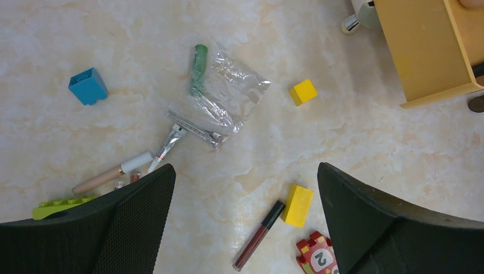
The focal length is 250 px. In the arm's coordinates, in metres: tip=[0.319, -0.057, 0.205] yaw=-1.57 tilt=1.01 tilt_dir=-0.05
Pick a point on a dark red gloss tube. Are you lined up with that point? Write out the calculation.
Dark red gloss tube: at (274, 213)
Going straight down, the gripper lands at: (234, 170)
Error right in the image ≈ 0.053 m
Error up in the image ≈ -0.056 m
Image right, in the arm's axes = (cos(yaw), sin(yaw)) = (cos(-1.57), sin(-1.57)) = (0.001, -1.000)
Image up, in the arm's axes = (-sin(yaw), cos(yaw)) = (1.000, 0.001)
Move = error right × image right + error up × image up = 0.053 × (0.001, -1.000) + (-0.056) × (1.000, 0.001) = (-0.056, -0.053) m
Target = tip + move = (0.319, -0.057) + (-0.056, -0.053) = (0.263, -0.110) m
Distance to move = √((-0.056)² + (-0.053)²) = 0.077 m
Lined up (within 0.02 m)? 0.077 ≥ 0.02, so no
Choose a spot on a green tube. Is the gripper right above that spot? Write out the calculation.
Green tube: at (198, 68)
Going straight down, the gripper lands at: (234, 170)
Error right in the image ≈ -0.050 m
Error up in the image ≈ 0.134 m
Image right, in the arm's axes = (cos(yaw), sin(yaw)) = (cos(-1.57), sin(-1.57)) = (0.001, -1.000)
Image up, in the arm's axes = (-sin(yaw), cos(yaw)) = (1.000, 0.001)
Move = error right × image right + error up × image up = -0.050 × (0.001, -1.000) + 0.134 × (1.000, 0.001) = (0.134, 0.050) m
Target = tip + move = (0.319, -0.057) + (0.134, 0.050) = (0.453, -0.007) m
Distance to move = √(0.134² + 0.050²) = 0.143 m
Lined up (within 0.02 m)? 0.143 ≥ 0.02, so no
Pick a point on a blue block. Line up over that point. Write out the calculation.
Blue block: at (88, 88)
Going straight down, the gripper lands at: (234, 170)
Error right in the image ≈ -0.184 m
Error up in the image ≈ 0.099 m
Image right, in the arm's axes = (cos(yaw), sin(yaw)) = (cos(-1.57), sin(-1.57)) = (0.001, -1.000)
Image up, in the arm's axes = (-sin(yaw), cos(yaw)) = (1.000, 0.001)
Move = error right × image right + error up × image up = -0.184 × (0.001, -1.000) + 0.099 × (1.000, 0.001) = (0.099, 0.184) m
Target = tip + move = (0.319, -0.057) + (0.099, 0.184) = (0.418, 0.127) m
Distance to move = √(0.099² + 0.184²) = 0.209 m
Lined up before moving (within 0.02 m)? 0.209 ≥ 0.02, so no
